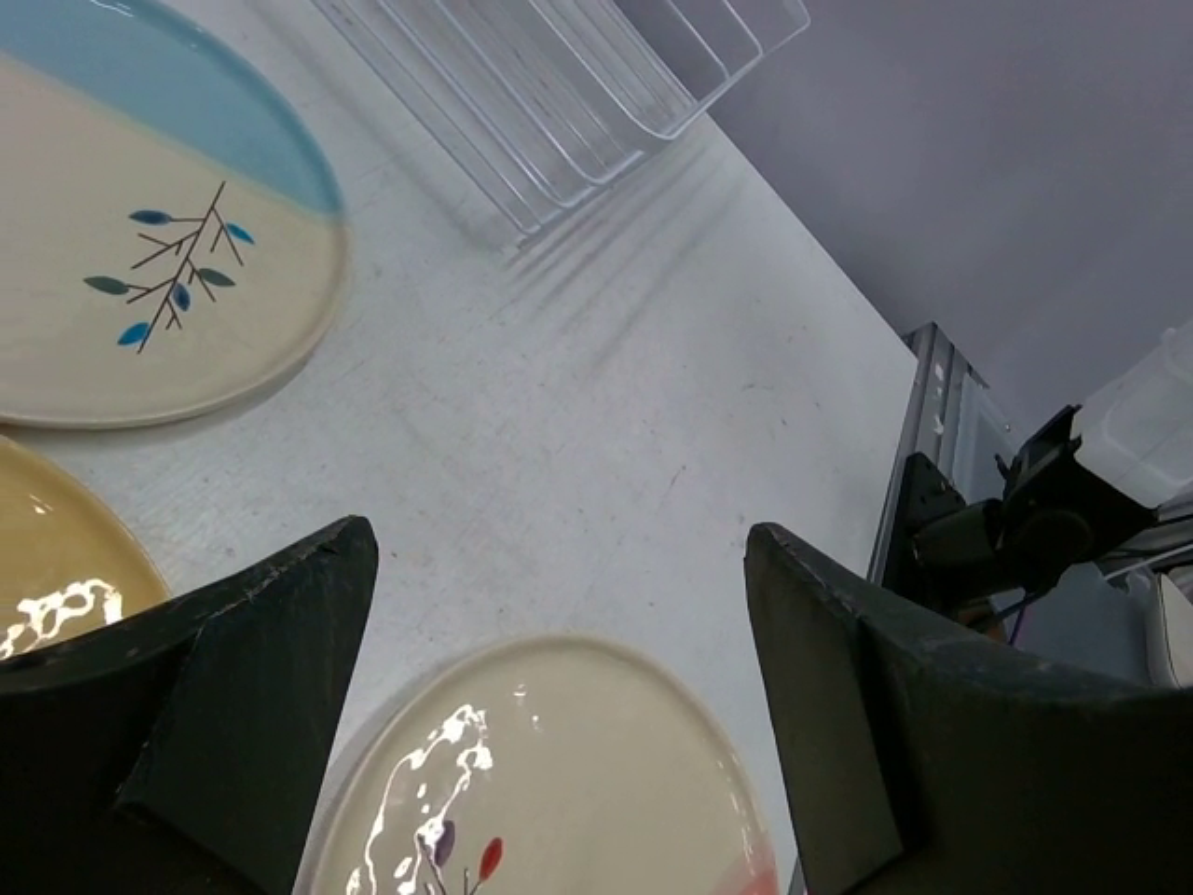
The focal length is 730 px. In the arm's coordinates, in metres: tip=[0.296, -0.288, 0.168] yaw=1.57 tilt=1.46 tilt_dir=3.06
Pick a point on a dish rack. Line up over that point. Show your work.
Dish rack: pixel (548, 97)
Spot straight below the gripper: (314, 686)
Error right in the picture ≈ 0.031 m
Error up in the picture ≈ 0.260 m
Picture right, in the arm's axes = (cos(yaw), sin(yaw)) = (cos(1.57), sin(1.57)) = (0.001, 1.000)
Picture up, in the arm's axes = (-sin(yaw), cos(yaw)) = (-1.000, 0.001)
Move = error right × picture right + error up × picture up = 0.031 × (0.001, 1.000) + 0.260 × (-1.000, 0.001) = (-0.260, 0.031) m
New position = tip + move = (0.296, -0.288) + (-0.260, 0.031) = (0.036, -0.257) m
Distance to move = √((-0.260)² + 0.031²) = 0.262 m
Lined up already (within 0.02 m)? 0.262 ≥ 0.02, so no
